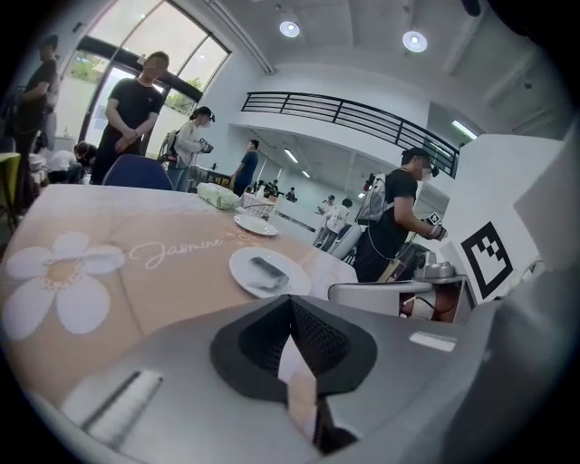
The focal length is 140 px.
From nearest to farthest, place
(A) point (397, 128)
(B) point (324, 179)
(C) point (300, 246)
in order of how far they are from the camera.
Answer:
1. (C) point (300, 246)
2. (A) point (397, 128)
3. (B) point (324, 179)

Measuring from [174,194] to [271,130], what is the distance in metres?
3.812

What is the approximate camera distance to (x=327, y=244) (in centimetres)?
298.3

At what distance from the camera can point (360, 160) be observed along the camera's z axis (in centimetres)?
297.9

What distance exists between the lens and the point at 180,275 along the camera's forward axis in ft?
0.474

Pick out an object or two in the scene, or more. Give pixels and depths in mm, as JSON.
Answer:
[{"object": "plate", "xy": [243, 265], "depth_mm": 215}]

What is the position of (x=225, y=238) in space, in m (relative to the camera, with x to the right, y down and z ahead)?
(-0.146, 0.022, 0.289)

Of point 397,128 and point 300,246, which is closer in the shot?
point 300,246

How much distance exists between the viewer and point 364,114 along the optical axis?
2366 mm

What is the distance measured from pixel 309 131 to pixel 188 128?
8.487 ft

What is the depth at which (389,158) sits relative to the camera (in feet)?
7.516

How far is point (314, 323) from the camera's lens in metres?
0.072

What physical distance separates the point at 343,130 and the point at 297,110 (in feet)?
4.437

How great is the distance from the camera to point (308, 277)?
283 millimetres

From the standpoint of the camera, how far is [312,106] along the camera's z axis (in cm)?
274.3

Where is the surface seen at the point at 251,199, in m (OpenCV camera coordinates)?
(-0.513, -0.386, 1.739)

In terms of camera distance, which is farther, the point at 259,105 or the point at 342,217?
the point at 259,105

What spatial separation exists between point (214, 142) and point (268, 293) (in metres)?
4.571
